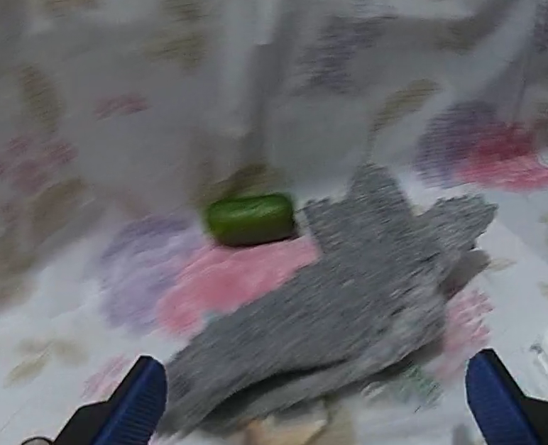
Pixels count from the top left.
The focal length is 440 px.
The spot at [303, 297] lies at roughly 8 inches from the camera.
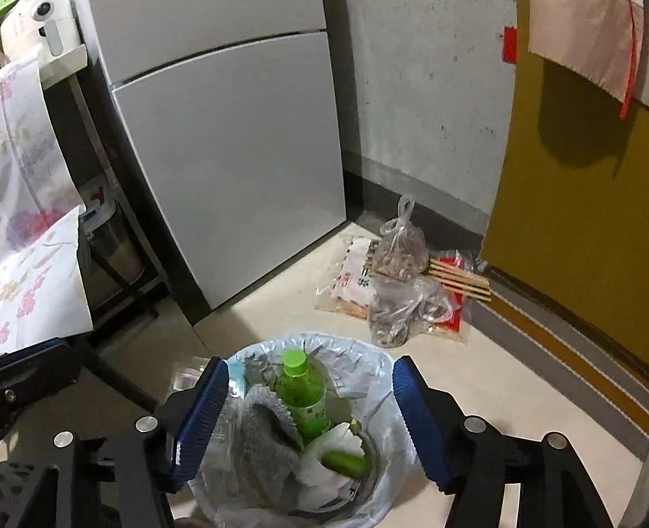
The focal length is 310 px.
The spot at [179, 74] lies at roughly 17 inches from the camera.
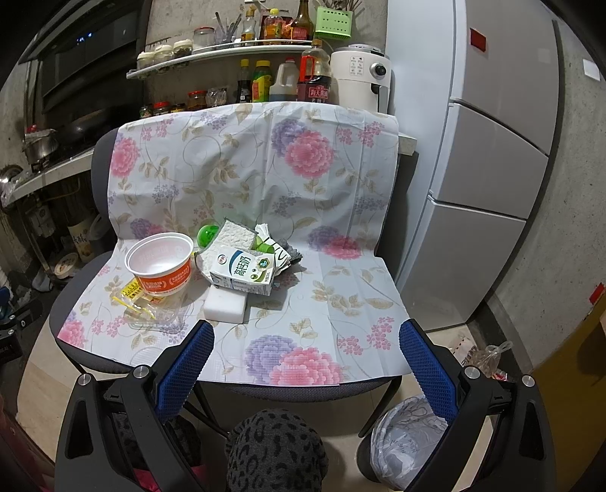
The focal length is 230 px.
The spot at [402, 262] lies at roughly 28 inches from the camera.
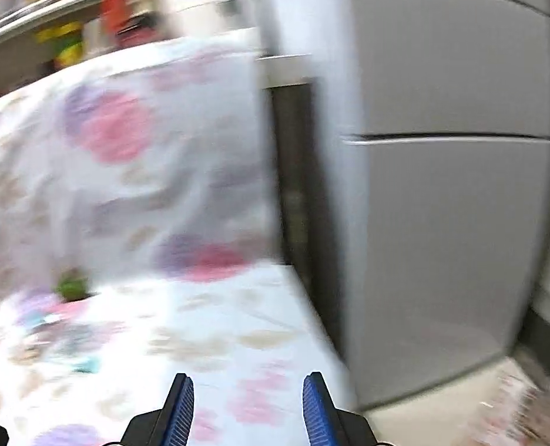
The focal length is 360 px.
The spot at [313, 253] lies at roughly 29 inches from the camera.
